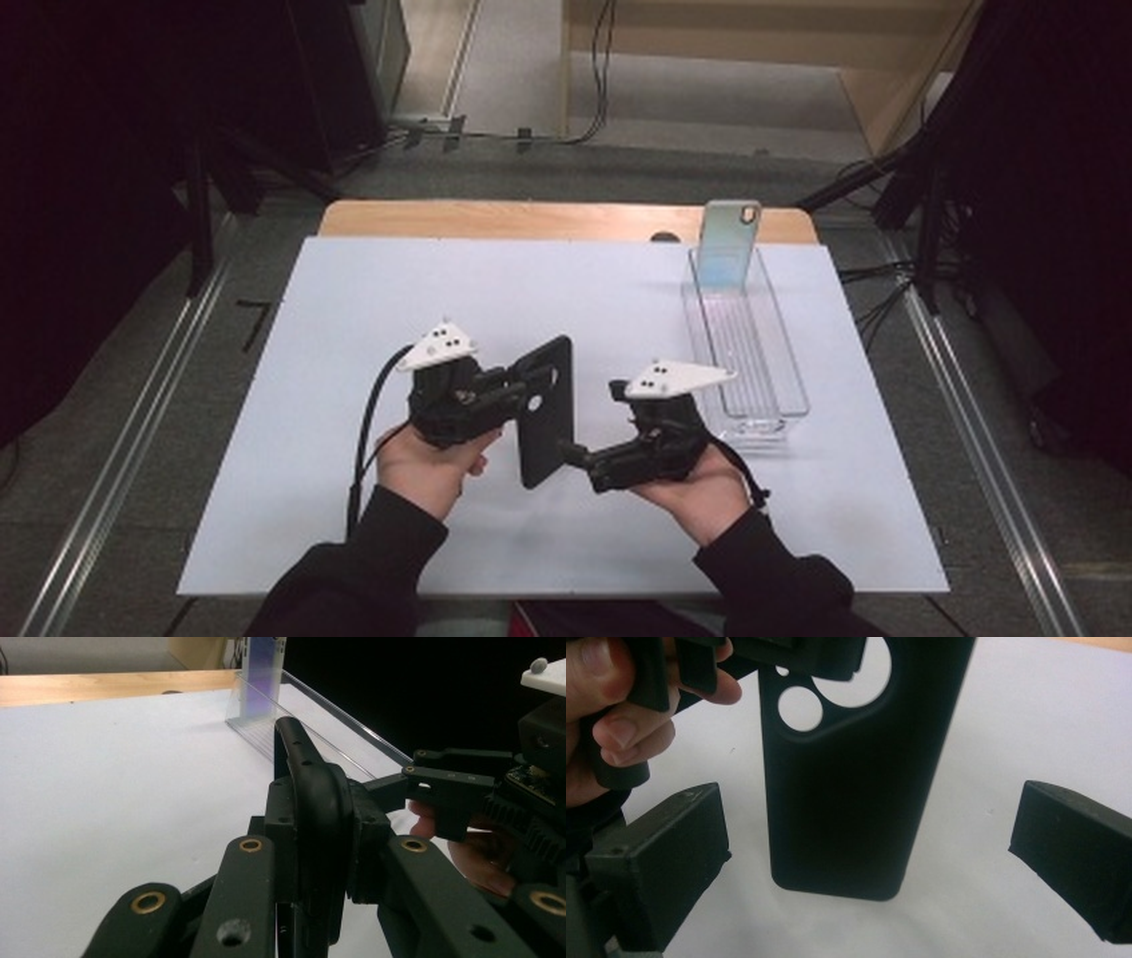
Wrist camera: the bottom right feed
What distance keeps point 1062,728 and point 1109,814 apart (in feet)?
0.75

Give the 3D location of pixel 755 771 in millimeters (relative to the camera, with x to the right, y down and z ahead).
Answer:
(-100, -29, 311)

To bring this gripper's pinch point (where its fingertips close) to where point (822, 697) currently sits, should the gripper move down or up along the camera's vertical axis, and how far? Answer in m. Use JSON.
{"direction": "up", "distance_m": 0.046}

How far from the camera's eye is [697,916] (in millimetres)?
220

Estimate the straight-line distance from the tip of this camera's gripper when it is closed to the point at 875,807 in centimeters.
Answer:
1.9

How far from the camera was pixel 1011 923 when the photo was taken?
0.559ft

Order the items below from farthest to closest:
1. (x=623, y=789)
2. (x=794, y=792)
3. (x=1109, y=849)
(x=623, y=789) → (x=794, y=792) → (x=1109, y=849)

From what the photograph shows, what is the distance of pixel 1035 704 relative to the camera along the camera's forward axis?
0.28 m

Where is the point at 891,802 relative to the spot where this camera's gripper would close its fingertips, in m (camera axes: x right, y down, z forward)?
(0.010, -0.007, 0.016)

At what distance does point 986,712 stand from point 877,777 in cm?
21.9

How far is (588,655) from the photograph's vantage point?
0.10m

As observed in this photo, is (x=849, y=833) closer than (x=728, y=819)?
Yes

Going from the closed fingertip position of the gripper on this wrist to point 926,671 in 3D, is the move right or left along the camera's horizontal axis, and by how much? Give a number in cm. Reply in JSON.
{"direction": "right", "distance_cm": 1.8}

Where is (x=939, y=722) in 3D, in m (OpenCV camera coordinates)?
(0.034, -0.028, 0.108)

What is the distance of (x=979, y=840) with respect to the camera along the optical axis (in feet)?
0.68

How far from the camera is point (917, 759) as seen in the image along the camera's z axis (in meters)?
0.12

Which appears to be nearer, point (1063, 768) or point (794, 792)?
point (794, 792)

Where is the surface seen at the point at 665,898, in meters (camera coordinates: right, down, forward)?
(-0.040, 0.022, 0.063)

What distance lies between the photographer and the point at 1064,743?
24.2 cm

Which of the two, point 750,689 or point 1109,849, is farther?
point 750,689

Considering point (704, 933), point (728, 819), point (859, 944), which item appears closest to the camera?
point (859, 944)

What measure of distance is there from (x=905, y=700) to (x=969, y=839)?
140mm

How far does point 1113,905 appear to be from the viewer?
0.07 m

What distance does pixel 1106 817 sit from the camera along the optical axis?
0.07m

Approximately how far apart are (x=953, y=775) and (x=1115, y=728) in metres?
0.14

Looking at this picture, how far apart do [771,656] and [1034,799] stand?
91 millimetres

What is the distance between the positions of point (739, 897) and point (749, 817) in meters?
0.07
